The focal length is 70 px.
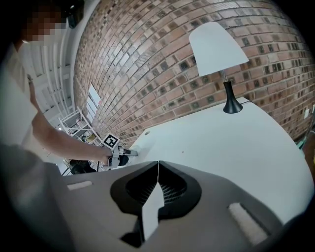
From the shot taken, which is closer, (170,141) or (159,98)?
(170,141)

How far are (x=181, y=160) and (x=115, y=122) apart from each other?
3.237ft

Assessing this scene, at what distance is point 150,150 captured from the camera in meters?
0.384

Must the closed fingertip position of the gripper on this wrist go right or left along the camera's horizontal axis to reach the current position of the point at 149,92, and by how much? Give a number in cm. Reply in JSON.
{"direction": "left", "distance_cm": 5.9}

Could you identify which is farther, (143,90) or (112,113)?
(112,113)

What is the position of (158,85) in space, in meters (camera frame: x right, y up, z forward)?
(-0.002, 0.262, 0.463)

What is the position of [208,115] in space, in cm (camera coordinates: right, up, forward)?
(26.5, 4.9, 34.7)

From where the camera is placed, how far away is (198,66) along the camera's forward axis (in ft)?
0.750

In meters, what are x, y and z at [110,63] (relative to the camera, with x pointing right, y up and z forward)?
(-0.423, 0.547, 0.475)

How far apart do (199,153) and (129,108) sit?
68.1cm

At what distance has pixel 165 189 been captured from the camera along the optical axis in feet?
0.259

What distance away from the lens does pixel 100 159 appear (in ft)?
0.867

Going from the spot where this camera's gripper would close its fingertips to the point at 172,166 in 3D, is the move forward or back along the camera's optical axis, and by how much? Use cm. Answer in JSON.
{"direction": "back", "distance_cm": 2.5}

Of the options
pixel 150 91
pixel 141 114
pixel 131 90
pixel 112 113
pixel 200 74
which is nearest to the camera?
pixel 200 74

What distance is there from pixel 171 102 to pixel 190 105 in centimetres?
12.6

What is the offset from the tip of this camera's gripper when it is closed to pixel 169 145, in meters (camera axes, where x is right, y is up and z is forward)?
(0.056, -0.042, 0.232)

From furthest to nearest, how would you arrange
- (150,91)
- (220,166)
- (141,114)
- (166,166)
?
1. (141,114)
2. (150,91)
3. (220,166)
4. (166,166)

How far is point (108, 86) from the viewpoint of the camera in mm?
631

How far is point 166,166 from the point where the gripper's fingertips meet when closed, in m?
0.030

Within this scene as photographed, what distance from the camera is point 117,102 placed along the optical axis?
709 mm

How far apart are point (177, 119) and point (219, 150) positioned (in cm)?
37.2

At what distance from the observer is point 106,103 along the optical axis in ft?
2.626

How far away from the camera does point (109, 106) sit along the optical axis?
80.0cm

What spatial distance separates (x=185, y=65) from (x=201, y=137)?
38.4cm

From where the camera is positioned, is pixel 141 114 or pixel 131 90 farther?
pixel 141 114

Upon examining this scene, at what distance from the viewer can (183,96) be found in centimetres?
44.0

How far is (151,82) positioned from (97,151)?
1.648ft
